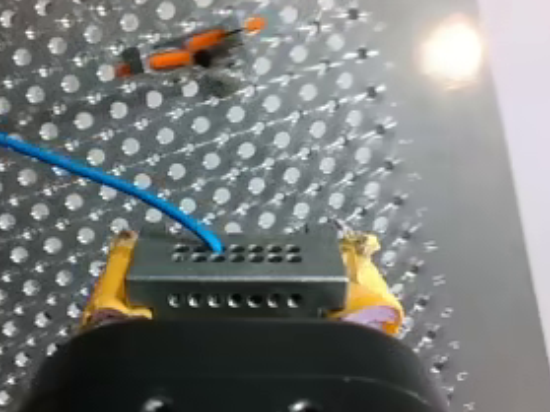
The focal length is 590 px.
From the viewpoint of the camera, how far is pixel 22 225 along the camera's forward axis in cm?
32.5

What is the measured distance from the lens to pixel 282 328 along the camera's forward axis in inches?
3.39

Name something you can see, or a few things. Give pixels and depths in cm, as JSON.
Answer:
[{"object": "connector", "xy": [233, 274], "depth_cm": 11.2}]

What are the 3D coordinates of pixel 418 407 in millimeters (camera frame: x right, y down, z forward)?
(18, 25, 76)

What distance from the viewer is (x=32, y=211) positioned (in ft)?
1.061

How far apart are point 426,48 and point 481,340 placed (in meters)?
0.166

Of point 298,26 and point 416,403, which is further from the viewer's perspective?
point 298,26

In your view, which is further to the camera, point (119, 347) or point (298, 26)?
point (298, 26)

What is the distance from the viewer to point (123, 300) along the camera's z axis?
11.5cm

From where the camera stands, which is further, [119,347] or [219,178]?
[219,178]

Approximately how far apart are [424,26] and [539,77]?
0.068 metres

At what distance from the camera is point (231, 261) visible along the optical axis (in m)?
0.116

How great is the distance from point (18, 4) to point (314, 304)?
266 millimetres

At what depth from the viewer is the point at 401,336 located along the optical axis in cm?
34.4

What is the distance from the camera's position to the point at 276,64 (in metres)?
0.314

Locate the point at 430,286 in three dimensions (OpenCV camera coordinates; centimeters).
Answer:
(8.8, 4.6, 33.9)

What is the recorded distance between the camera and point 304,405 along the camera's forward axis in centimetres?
7.4

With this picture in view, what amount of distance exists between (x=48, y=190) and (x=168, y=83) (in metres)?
0.090
